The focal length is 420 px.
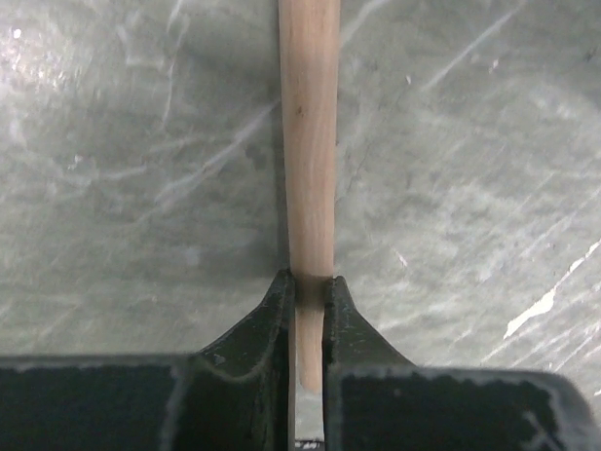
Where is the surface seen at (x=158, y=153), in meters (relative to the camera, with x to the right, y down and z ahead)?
(-0.039, -0.020, 0.119)

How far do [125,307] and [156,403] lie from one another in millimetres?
125

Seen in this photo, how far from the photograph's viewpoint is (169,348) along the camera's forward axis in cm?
16.5

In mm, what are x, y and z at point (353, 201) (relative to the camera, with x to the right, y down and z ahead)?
(18, -8, 145)

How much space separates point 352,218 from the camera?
15.0 cm

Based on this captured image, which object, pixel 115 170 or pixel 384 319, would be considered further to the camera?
pixel 384 319

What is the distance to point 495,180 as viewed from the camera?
15.6 cm

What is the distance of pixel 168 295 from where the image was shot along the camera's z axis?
14.9 centimetres

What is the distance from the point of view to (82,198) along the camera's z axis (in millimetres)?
122

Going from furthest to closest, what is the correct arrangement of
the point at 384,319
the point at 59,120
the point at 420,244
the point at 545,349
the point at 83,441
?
the point at 545,349 → the point at 384,319 → the point at 420,244 → the point at 59,120 → the point at 83,441

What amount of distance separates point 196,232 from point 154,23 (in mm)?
61

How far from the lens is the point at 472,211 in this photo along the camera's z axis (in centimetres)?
16.3

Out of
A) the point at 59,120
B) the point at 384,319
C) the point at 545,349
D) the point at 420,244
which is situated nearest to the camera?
the point at 59,120

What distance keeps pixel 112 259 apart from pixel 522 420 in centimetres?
12.9

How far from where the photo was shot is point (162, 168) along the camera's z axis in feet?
0.400

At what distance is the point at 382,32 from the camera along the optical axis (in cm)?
11.4

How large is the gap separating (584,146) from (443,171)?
0.063 metres

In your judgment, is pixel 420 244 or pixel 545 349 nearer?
pixel 420 244

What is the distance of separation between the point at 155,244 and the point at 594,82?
0.526 feet

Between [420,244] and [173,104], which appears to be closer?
[173,104]

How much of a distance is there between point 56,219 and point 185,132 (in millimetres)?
44

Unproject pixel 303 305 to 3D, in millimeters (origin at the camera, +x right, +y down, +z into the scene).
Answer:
(1, 20, 107)

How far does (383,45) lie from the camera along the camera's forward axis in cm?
11.6
